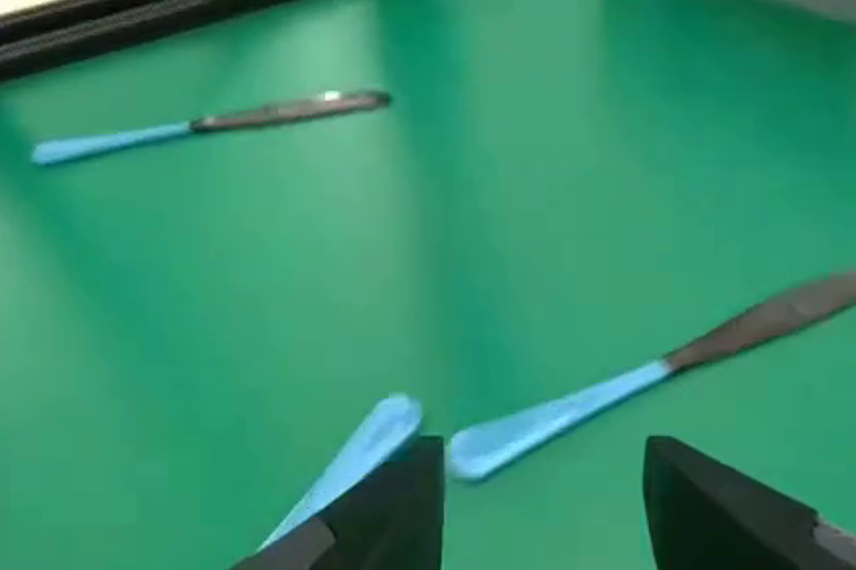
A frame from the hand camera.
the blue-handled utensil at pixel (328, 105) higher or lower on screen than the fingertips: higher
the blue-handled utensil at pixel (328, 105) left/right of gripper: left
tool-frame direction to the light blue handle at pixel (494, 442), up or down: down
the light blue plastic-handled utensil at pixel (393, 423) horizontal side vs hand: left
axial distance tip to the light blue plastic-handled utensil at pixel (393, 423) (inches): 6
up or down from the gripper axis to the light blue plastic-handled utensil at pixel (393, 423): down
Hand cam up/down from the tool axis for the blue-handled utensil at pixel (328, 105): up
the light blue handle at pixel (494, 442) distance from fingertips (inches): 6
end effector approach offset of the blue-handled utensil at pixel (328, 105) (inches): 14
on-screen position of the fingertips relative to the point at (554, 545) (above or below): above
